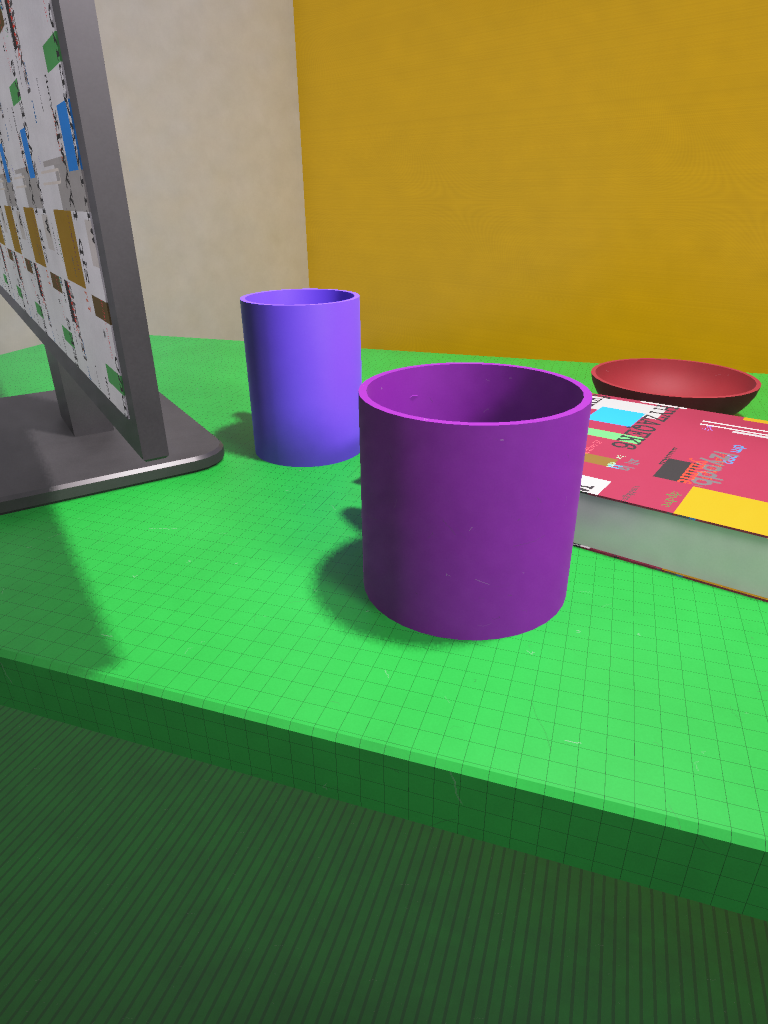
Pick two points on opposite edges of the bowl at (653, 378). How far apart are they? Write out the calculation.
True size ~ 11.3 cm
Edge pixels: (592, 369), (755, 394)
Size in pixels = sqrt((755 - 592)**2 + (394 - 369)**2) = 165 px
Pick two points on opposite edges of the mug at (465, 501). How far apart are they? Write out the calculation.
True size ~ 8.2 cm
Edge pixels: (361, 501), (578, 501)
Size in pixels = 578 - 361 = 217 px
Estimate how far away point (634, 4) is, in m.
2.69
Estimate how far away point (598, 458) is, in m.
0.34
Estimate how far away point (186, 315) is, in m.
3.91
